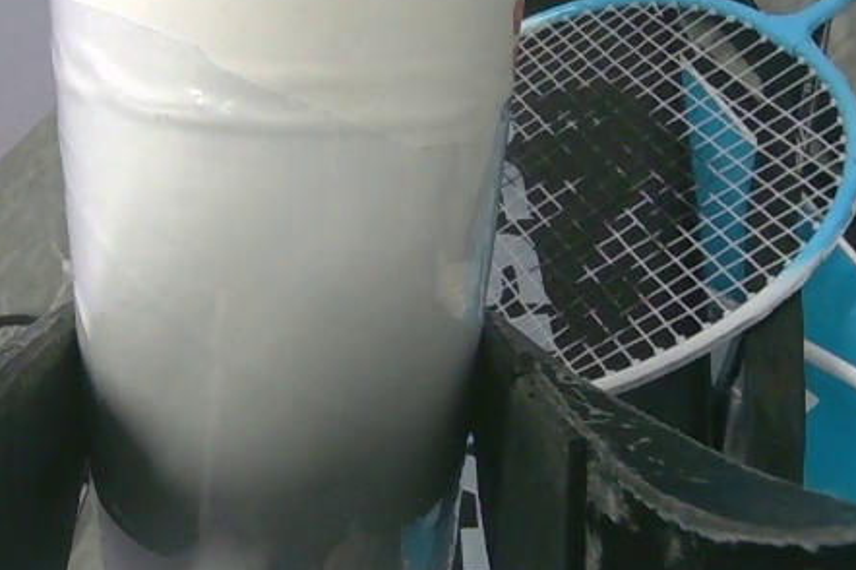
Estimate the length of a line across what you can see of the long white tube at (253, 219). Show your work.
Actual span ≈ 5.6 cm
Opposite edges: (70, 219), (492, 219)
Apparent span = 492 - 70 = 422 px
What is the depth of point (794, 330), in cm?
29.2
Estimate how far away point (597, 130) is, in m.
0.374
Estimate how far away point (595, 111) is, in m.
0.381
